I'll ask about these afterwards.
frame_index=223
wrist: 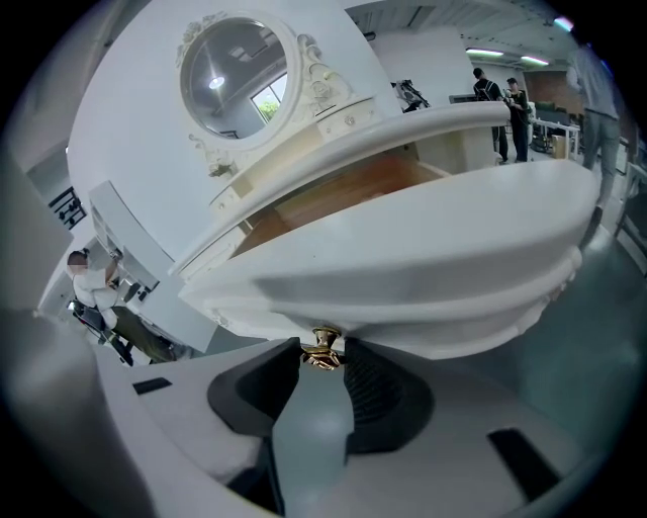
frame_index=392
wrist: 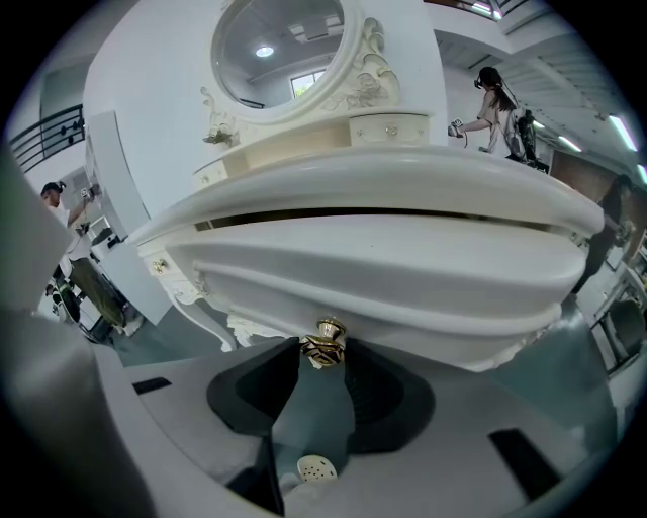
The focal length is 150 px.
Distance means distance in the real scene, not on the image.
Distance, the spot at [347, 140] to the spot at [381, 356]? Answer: That's roughly 409mm.
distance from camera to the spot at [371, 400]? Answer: 64mm, roughly.
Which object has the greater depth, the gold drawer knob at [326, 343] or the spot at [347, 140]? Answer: The spot at [347, 140] sits farther back.
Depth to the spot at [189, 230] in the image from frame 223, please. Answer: The depth is 844mm.
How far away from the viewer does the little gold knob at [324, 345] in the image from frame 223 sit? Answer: I'd estimate 101mm.
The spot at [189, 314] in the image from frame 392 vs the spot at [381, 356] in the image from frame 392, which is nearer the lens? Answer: Pretty sure it's the spot at [381, 356] in the image from frame 392.
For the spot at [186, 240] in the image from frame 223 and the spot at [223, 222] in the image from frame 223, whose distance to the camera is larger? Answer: The spot at [186, 240] in the image from frame 223 sits farther back.
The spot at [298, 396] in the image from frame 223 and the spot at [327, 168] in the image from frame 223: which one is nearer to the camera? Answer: The nearer one is the spot at [327, 168] in the image from frame 223.
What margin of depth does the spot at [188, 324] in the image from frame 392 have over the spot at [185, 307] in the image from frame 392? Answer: 355mm.
